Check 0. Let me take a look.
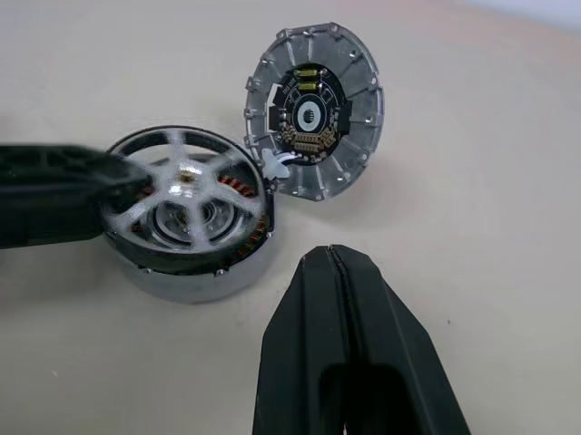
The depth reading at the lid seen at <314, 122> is nineteen centimetres.
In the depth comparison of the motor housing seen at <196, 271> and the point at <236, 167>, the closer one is the motor housing seen at <196, 271>.
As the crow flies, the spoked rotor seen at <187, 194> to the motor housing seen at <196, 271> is four centimetres.
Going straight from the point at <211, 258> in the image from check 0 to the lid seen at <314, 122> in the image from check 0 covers nine centimetres.
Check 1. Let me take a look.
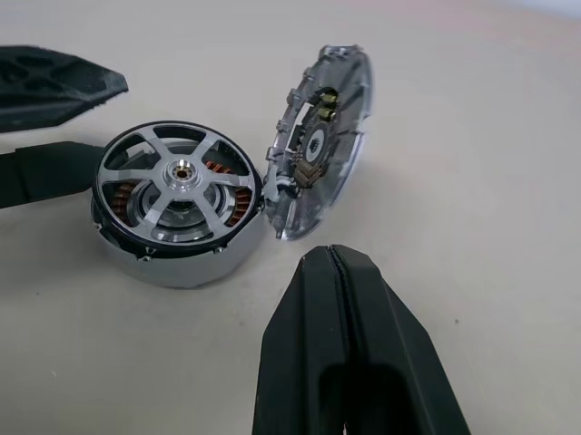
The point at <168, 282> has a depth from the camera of eighteen centimetres.
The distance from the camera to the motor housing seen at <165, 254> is sixteen centimetres.
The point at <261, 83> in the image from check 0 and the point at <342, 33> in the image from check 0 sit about six centimetres from each other.
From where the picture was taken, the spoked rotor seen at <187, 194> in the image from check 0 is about nineteen centimetres away.
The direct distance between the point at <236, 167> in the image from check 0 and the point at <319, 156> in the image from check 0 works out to five centimetres.
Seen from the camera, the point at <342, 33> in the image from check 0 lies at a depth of seventeen centimetres.
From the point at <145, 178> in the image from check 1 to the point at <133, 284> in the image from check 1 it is six centimetres.
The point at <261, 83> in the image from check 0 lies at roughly twenty-one centimetres from the camera.
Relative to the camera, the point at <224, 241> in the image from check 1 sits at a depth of seventeen centimetres.
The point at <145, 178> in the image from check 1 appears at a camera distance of eighteen centimetres.
